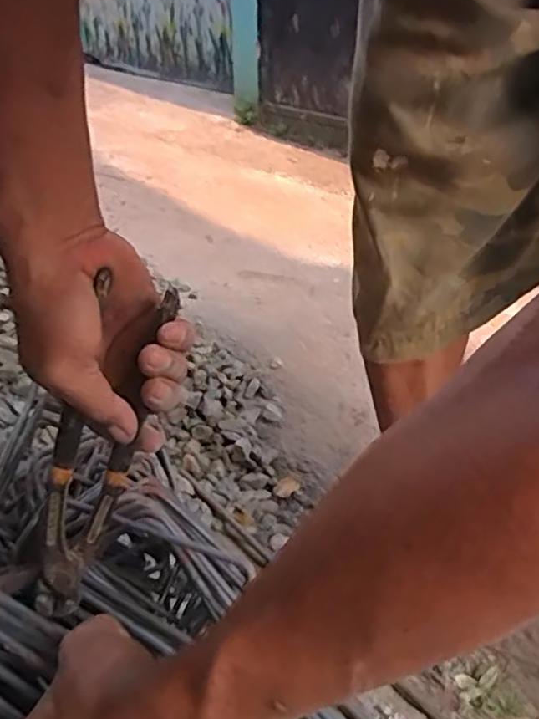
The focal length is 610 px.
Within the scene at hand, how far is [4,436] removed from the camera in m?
0.75

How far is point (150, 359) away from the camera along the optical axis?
0.35 metres

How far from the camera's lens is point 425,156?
1.303ft

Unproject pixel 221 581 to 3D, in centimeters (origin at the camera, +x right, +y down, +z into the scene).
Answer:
(-3.2, 15.3, 41.6)

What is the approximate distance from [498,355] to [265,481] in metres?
0.65

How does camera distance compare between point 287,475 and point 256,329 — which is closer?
point 287,475

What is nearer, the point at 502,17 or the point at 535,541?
the point at 535,541

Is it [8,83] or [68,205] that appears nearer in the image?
[8,83]

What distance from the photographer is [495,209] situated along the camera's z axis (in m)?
0.42

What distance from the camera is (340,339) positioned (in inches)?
39.84

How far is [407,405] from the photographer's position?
53.1 centimetres

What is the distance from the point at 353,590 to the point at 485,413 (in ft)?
0.23

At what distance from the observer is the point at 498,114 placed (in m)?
0.39

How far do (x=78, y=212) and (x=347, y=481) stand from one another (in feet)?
0.70

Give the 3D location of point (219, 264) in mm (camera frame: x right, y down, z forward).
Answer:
(-108, -210, 1387)

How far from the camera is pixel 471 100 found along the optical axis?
1.275 feet

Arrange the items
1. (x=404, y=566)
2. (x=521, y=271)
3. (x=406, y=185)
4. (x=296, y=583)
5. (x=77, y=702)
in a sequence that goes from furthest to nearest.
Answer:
1. (x=521, y=271)
2. (x=406, y=185)
3. (x=77, y=702)
4. (x=296, y=583)
5. (x=404, y=566)

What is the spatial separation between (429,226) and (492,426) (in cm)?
28.6

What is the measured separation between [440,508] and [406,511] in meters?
0.01

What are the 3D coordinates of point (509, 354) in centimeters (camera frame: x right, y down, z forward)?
(7.6, -0.1, 18.6)

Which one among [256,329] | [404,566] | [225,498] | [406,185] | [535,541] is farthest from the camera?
[256,329]

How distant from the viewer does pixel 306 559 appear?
0.21m

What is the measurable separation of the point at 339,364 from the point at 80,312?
2.222 feet
